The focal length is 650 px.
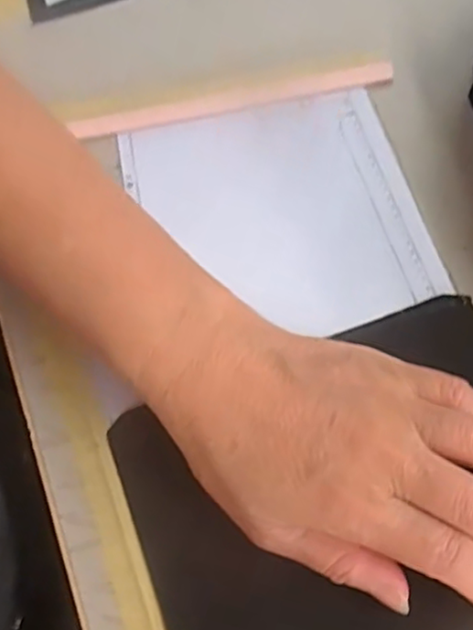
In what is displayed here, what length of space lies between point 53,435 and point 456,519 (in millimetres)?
179

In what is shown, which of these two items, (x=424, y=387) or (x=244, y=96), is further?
(x=244, y=96)

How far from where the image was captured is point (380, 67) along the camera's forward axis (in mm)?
342

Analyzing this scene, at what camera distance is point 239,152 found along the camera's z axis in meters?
0.34

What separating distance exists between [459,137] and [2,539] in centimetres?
31.2

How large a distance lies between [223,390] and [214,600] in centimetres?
27.6

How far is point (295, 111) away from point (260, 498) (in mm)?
198

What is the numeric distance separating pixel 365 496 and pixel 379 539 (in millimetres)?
18

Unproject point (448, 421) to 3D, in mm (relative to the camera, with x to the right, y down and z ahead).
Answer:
(79, 39, 231)

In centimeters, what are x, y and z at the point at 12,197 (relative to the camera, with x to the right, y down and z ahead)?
(-7.7, -3.8, 26.1)

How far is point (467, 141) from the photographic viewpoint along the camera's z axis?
1.066 ft

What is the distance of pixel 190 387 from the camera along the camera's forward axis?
24.4 centimetres

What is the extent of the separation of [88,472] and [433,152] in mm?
222

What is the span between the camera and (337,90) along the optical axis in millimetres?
342

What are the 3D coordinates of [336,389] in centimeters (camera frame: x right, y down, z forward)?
(3.7, 2.8, 23.8)

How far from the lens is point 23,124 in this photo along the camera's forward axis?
272mm

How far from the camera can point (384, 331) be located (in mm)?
290

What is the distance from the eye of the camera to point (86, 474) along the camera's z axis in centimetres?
28.9

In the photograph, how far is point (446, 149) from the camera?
0.33 meters
